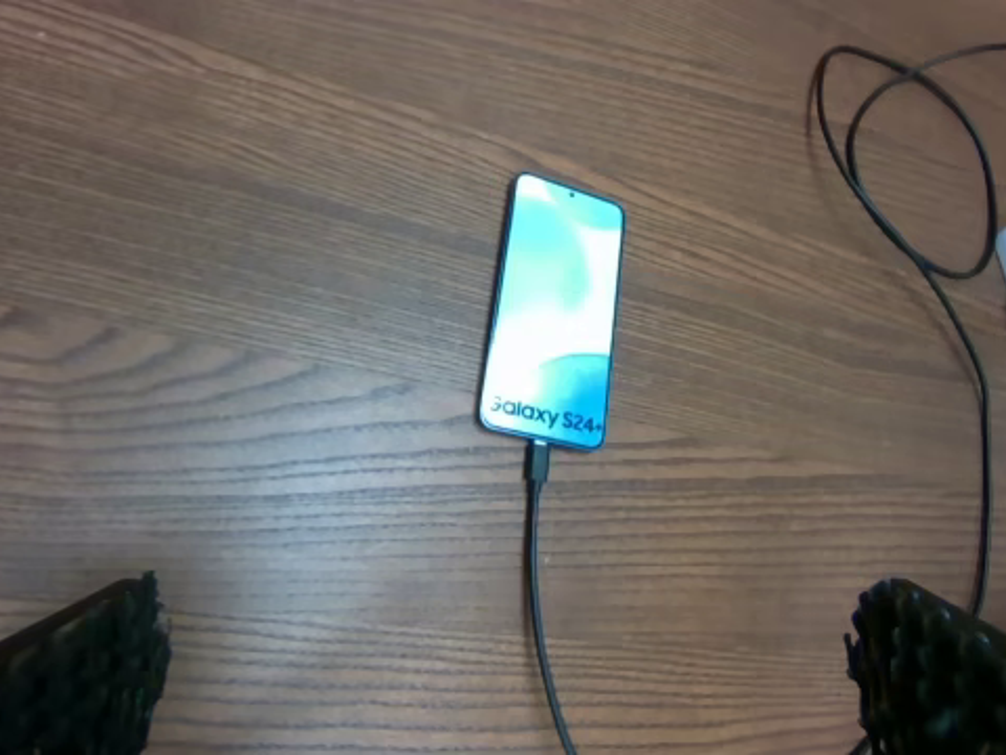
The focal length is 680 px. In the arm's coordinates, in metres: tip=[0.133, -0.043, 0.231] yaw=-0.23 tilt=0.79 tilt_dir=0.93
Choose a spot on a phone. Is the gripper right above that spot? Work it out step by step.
Phone: at (556, 311)
Where the gripper would land: (285, 572)
Error right in the picture ≈ 0.138 m
Error up in the picture ≈ 0.145 m
Picture right, in the arm's axes = (cos(yaw), sin(yaw)) = (cos(-0.23), sin(-0.23)) = (0.974, -0.228)
Picture up, in the arm's axes = (-sin(yaw), cos(yaw)) = (0.228, 0.974)
Move = error right × picture right + error up × picture up = 0.138 × (0.974, -0.228) + 0.145 × (0.228, 0.974) = (0.167, 0.110) m
Goal = tip + move = (0.133, -0.043) + (0.167, 0.110) = (0.300, 0.067) m
Length of the move = √(0.167² + 0.110²) = 0.200 m
Lined up (within 0.02 m)? 0.200 ≥ 0.02, so no
